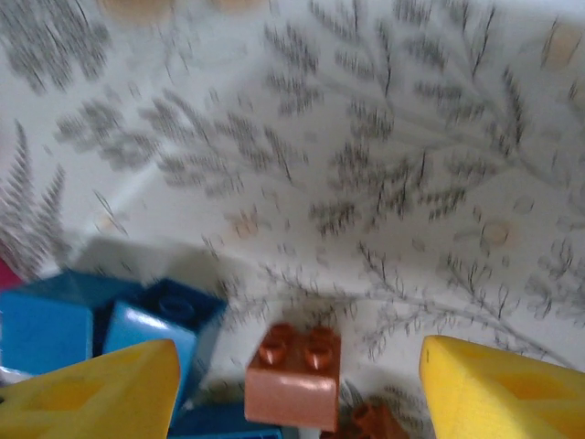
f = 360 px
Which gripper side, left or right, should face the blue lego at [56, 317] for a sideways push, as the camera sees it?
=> left
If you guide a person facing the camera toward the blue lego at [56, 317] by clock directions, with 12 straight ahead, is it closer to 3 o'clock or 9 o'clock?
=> 3 o'clock
